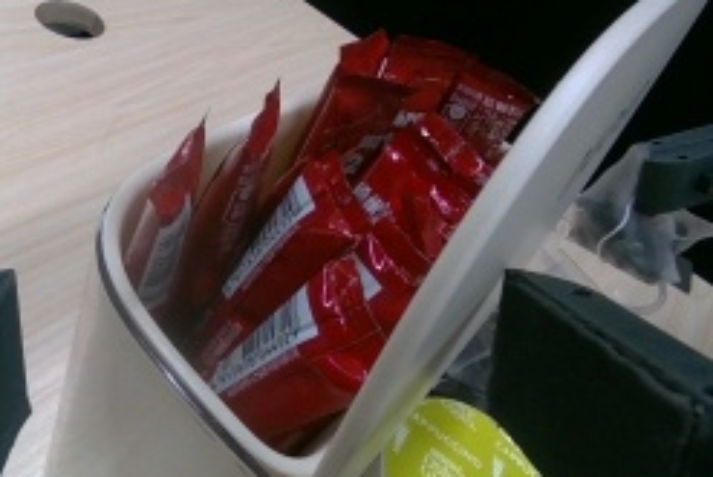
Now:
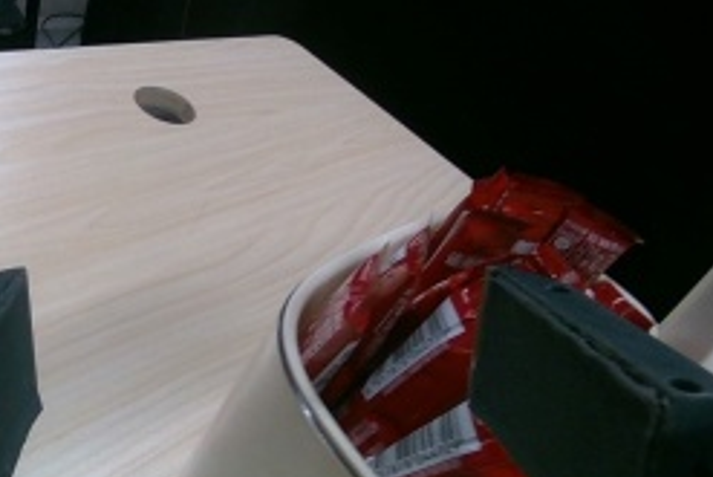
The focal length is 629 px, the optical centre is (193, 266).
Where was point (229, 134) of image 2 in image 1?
[143, 45]
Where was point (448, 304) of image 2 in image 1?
[301, 181]
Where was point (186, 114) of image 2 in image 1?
[95, 27]
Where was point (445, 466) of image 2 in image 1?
[285, 358]
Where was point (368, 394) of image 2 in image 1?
[228, 292]
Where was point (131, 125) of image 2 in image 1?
[32, 44]
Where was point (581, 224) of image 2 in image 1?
[475, 88]
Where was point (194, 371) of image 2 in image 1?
hidden
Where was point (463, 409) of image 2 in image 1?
[302, 292]
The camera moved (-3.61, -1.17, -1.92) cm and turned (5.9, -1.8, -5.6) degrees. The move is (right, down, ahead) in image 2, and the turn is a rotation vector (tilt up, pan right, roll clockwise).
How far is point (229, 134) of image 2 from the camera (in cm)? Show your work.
In image 1: (143, 45)
Lens distortion: small
Corrected for the turn = (143, 45) rotated by (-5.9, 1.8, 5.6) degrees = (182, 113)
Shift in x = 182 - 229 = -47 px
Pixels from centre = 182 - 193 = -11 px
Depth = (focal length * move right - pixels from centre * move ahead) / shift = (629 * (-3.61) - (-11) * (-1.92)) / (-47) = (-2270.69 - 21.12) / (-47) = -2291.81 / (-47) = 48.8 cm
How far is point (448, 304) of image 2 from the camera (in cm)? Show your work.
In image 1: (301, 181)
Lens distortion: small
Corrected for the turn = (301, 181) rotated by (-5.9, 1.8, 5.6) degrees = (325, 258)
Shift in x = 325 - 448 = -123 px
Pixels from centre = 325 - 193 = 132 px
Depth = (focal length * move right - pixels from centre * move ahead) / shift = (629 * (-3.61) - 132 * (-1.92)) / (-123) = (-2270.69 - (-253.44)) / (-123) = -2017.25 / (-123) = 16.4 cm
